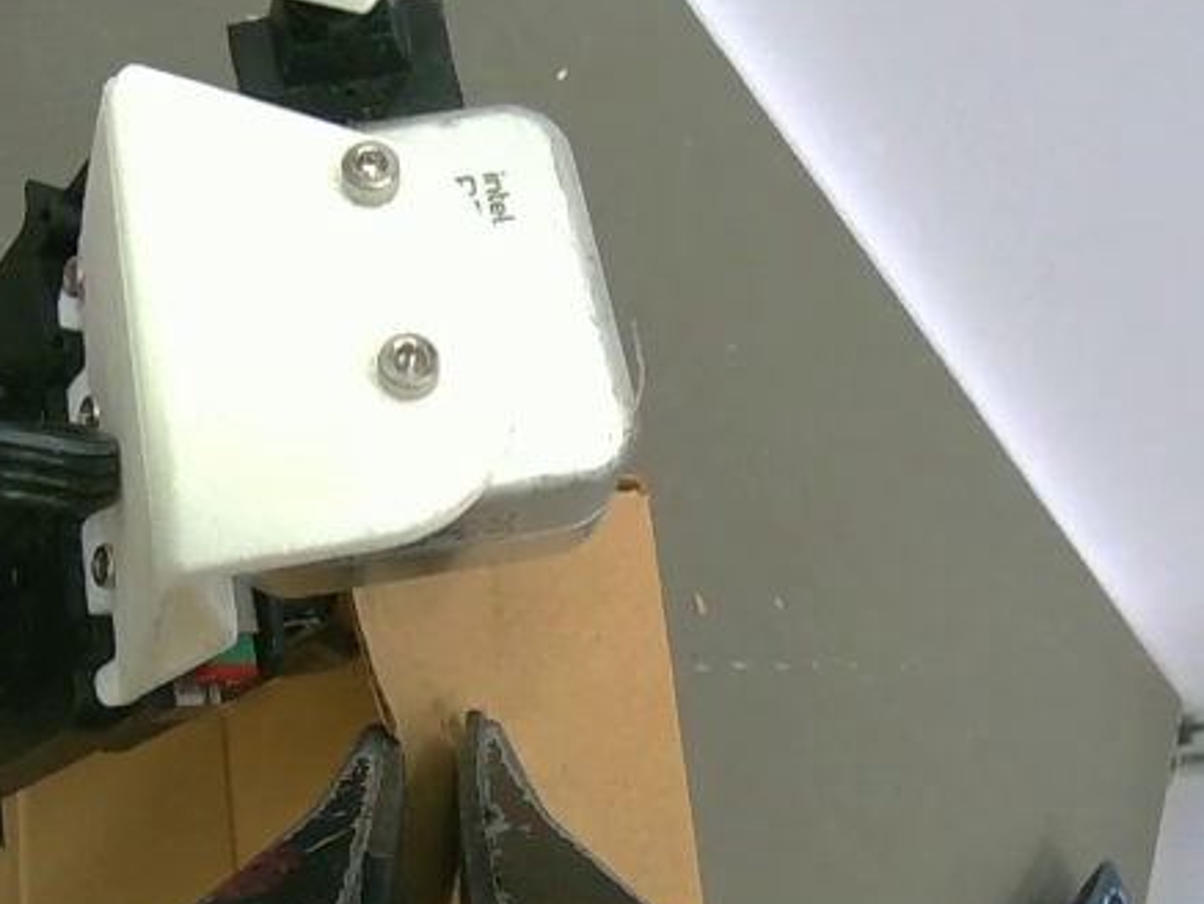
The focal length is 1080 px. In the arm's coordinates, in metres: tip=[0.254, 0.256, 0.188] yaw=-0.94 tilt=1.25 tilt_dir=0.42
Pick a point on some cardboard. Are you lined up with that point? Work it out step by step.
Cardboard: at (546, 673)
Where the gripper would land if lowered straight down: (78, 839)
Offset right in the image ~ 0.018 m
Offset up in the image ~ 0.011 m
Image right, in the arm's axes = (cos(yaw), sin(yaw)) = (cos(-0.94), sin(-0.94)) = (0.590, -0.808)
Image up, in the arm's axes = (-sin(yaw), cos(yaw)) = (0.808, 0.590)
Move = offset right * image right + offset up * image up = 0.018 * (0.590, -0.808) + 0.011 * (0.808, 0.590) = (0.020, -0.008) m
Target = tip + move = (0.254, 0.256) + (0.020, -0.008) = (0.274, 0.248) m
Distance to move = sqrt(0.020**2 + (-0.008)**2) = 0.022 m
Lined up (within 0.02 m)? 0.022 >= 0.02, so no
